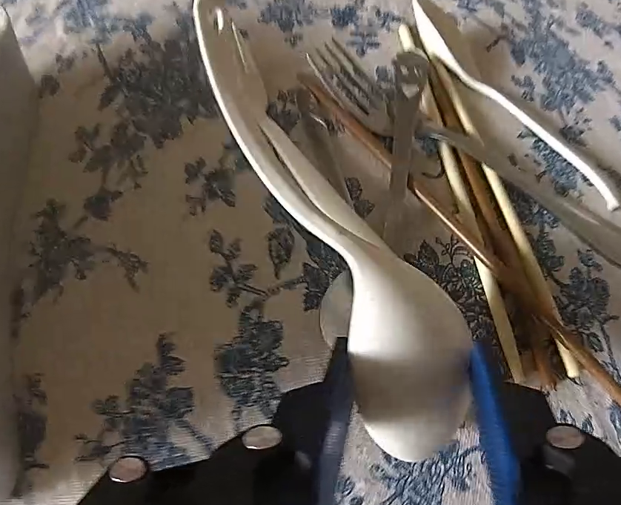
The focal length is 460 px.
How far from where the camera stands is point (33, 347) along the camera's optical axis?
0.149 meters

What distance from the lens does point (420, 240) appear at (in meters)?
0.174

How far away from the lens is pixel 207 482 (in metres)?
0.070

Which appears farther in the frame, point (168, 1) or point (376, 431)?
point (168, 1)

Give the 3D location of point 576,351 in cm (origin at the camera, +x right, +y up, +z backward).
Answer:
(9.5, -3.8, -14.4)

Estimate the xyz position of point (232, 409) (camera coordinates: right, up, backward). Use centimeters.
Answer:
(-2.7, -5.1, -14.4)

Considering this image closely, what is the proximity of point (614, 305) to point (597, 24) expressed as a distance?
24.7 cm

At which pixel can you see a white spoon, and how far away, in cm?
(407, 356), 11.5 cm

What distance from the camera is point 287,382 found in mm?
148

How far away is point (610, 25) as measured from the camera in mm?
273

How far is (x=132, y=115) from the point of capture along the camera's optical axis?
19.9cm

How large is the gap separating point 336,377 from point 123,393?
85 millimetres

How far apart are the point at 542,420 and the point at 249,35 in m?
0.228

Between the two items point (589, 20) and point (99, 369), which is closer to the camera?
point (99, 369)

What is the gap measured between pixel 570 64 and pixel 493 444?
0.843ft

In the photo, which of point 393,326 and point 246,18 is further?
point 246,18

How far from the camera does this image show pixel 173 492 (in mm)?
74

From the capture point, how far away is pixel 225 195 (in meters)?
0.181
